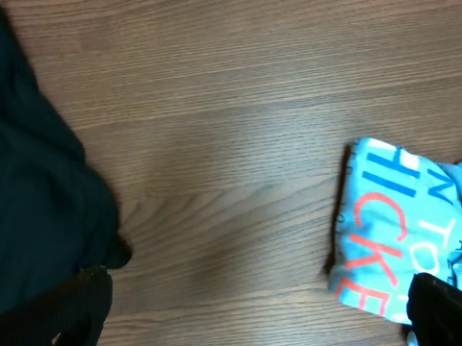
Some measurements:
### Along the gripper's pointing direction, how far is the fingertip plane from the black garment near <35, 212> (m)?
About 0.19m along the axis.

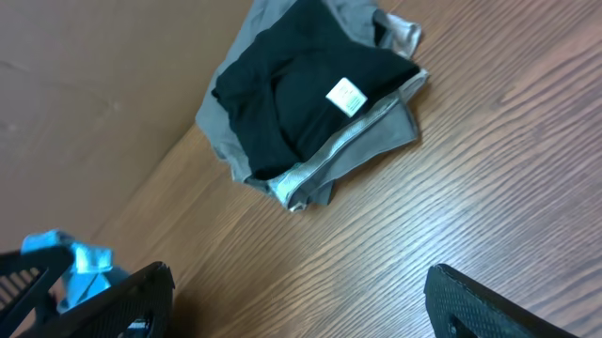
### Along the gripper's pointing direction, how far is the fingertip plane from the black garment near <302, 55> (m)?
About 0.33m along the axis.

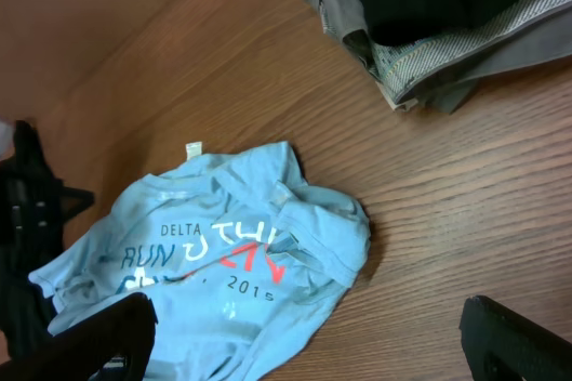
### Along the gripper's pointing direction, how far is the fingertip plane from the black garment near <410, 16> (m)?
About 0.15m along the axis.

